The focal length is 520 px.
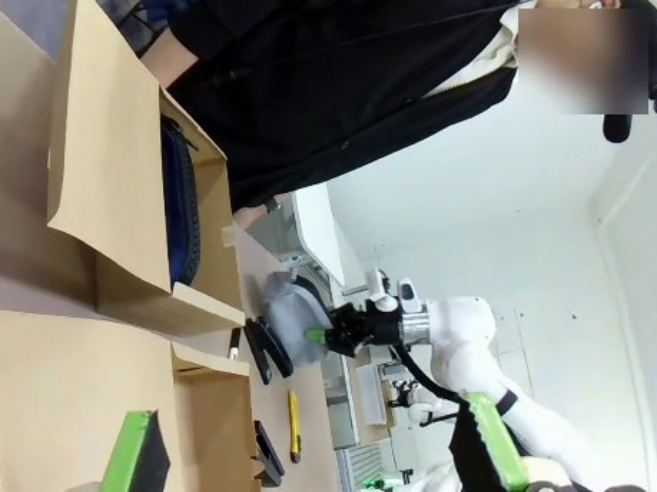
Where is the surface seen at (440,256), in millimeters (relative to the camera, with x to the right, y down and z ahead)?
(857, 76, 3925)

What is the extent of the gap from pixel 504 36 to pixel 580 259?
3.46m

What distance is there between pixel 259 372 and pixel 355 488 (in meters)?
1.47

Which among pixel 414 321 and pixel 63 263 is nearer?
pixel 63 263

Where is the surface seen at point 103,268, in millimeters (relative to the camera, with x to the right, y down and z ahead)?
(-219, 20, 474)

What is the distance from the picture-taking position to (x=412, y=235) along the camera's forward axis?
395.4 centimetres

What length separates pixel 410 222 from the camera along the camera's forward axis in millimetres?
3795

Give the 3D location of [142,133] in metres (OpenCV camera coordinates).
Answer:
(-0.174, -0.109, 0.464)

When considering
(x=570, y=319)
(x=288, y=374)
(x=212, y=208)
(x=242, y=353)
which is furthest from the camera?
(x=570, y=319)

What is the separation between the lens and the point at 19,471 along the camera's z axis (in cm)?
23.3

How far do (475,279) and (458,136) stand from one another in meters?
1.21

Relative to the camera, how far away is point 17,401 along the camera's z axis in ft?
0.83

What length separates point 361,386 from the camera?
7.381 feet

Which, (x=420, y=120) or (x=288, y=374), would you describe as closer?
(x=420, y=120)

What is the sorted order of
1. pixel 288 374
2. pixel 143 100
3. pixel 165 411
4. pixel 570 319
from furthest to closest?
pixel 570 319, pixel 288 374, pixel 143 100, pixel 165 411

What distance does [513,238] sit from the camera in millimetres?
3866

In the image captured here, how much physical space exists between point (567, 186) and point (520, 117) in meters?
0.97

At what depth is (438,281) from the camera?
12.663 ft

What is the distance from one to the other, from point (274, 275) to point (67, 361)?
2.504ft

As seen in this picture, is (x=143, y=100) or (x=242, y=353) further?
(x=242, y=353)

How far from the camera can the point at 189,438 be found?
0.57 m

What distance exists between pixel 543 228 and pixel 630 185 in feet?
2.61

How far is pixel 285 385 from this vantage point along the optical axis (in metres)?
0.97
